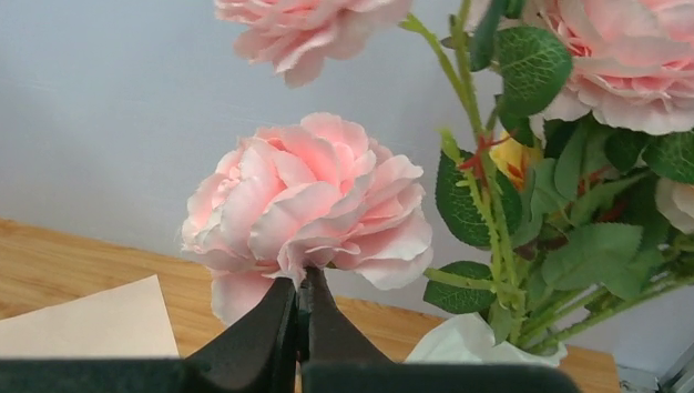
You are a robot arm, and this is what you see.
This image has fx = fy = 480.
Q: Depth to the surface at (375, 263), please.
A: That's 5.6 inches.
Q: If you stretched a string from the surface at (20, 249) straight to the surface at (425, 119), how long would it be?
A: 22.6 inches
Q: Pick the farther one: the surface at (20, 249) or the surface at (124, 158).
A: The surface at (20, 249) is the more distant one.
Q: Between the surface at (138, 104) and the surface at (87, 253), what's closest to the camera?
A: That's the surface at (138, 104).
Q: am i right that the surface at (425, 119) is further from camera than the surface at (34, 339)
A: no
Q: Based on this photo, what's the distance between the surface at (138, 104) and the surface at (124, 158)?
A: Straight line: 3.2 inches.
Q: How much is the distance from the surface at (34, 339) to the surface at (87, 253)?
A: It comes to 5.5 inches.
